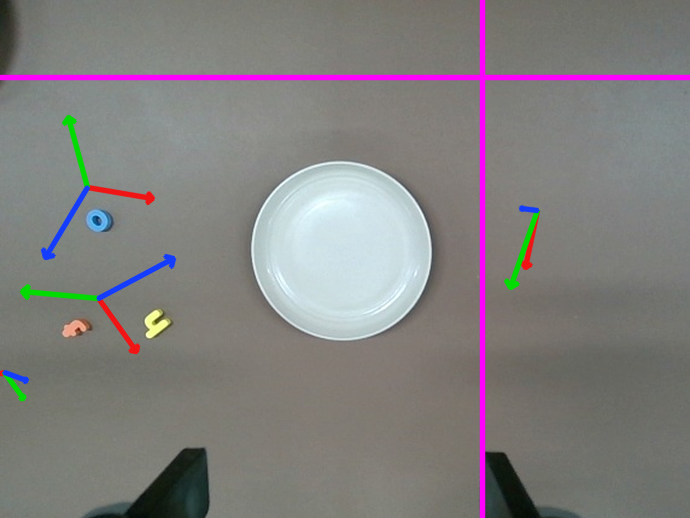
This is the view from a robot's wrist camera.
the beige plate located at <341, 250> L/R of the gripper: Left.
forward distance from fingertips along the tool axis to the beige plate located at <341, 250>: 380 millimeters.
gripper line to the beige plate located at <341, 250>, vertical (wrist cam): 63 millimeters up.
